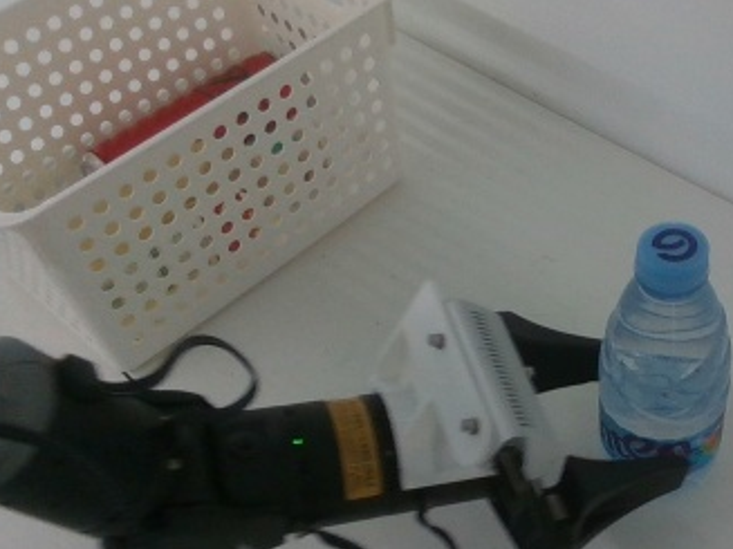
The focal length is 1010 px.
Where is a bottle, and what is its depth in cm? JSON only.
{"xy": [669, 335], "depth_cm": 44.7}
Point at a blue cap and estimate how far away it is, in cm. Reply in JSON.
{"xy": [673, 249], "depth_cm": 43.2}
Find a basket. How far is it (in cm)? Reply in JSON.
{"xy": [140, 240], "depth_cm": 53.8}
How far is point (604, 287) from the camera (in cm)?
63.5
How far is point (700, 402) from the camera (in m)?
0.47
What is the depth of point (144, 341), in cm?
59.2
